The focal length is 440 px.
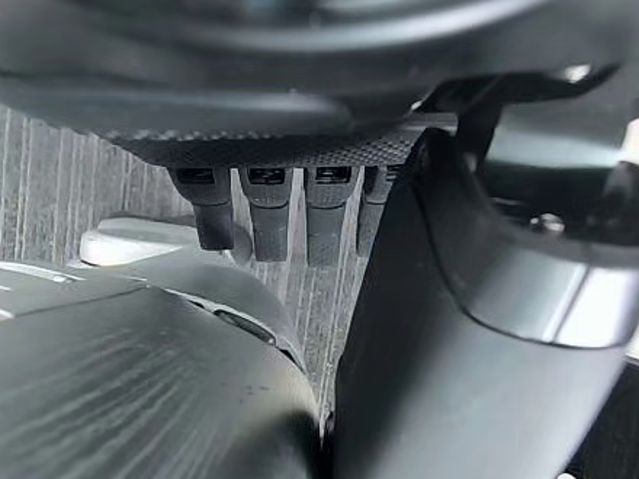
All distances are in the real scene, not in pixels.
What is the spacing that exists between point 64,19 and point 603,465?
59.5cm

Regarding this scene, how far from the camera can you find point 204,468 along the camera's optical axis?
0.069 meters

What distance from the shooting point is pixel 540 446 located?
6.3 cm

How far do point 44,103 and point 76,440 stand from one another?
49mm

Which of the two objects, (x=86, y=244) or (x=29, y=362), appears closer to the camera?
(x=29, y=362)

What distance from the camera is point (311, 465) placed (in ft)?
0.298

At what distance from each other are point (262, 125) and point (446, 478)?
6.2cm

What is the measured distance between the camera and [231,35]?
5.3 centimetres

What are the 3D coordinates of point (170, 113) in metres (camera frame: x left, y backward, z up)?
(0.022, -0.064, 0.019)

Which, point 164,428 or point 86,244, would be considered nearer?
point 164,428

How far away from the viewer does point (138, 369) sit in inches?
3.14

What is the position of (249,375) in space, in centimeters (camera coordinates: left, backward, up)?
(1.6, -9.9, -3.1)

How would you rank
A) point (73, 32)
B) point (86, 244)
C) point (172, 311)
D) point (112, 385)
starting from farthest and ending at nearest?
point (86, 244)
point (172, 311)
point (112, 385)
point (73, 32)

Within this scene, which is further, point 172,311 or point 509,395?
point 172,311

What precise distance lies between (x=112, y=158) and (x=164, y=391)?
0.559 meters

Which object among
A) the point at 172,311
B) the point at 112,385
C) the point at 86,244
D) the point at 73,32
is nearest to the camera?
the point at 73,32

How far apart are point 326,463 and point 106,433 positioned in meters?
0.048

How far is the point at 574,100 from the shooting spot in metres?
0.055

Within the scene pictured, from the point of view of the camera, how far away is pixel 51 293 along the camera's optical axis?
8.8cm

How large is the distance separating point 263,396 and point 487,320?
0.057m

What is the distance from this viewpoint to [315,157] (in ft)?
0.288

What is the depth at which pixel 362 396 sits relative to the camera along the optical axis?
74 millimetres

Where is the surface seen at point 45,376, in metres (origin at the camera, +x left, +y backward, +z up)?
(0.043, -0.069, -0.022)
